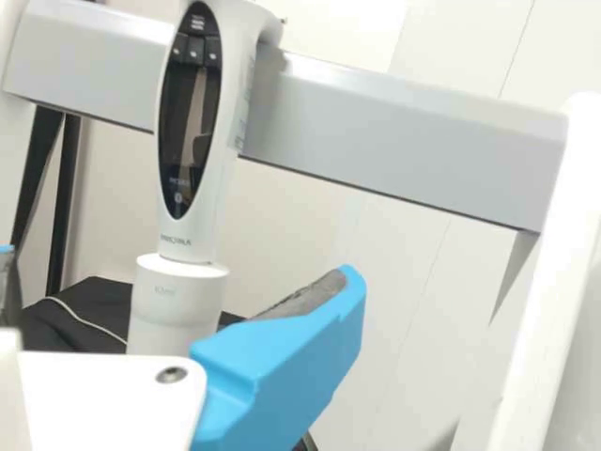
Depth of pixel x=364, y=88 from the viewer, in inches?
7.1

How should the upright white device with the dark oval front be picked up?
Grip its body gently, keep it upright and avoid pressing its buttons.

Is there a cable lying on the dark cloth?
Yes, a thin pale one.

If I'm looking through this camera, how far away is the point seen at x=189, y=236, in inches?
6.4

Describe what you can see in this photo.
A white handheld-looking device with a dark oval front stands upright in front of a wide grey horizontal bar. A bright blue gripper finger with a dark grey pad reaches in from the bottom. Behind them are pale walls and a dark cloth with a thin cable on it.

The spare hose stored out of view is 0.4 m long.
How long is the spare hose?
0.4 m

